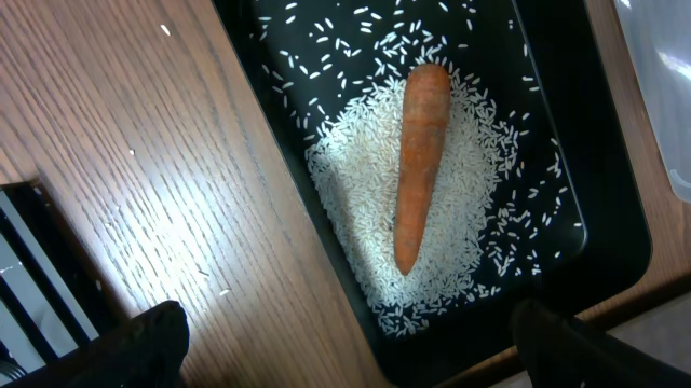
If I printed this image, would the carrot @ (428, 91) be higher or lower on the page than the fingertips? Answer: higher
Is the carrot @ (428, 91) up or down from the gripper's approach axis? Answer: up
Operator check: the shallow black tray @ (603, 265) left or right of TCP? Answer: right
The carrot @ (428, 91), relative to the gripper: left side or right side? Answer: right
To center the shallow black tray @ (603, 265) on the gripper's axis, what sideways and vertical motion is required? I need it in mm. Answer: right 177 mm, down 78 mm
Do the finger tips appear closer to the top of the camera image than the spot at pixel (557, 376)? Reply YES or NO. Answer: YES
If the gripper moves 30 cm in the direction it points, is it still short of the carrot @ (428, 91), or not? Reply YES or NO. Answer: NO
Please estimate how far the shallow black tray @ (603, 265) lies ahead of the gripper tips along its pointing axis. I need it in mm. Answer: 124 mm
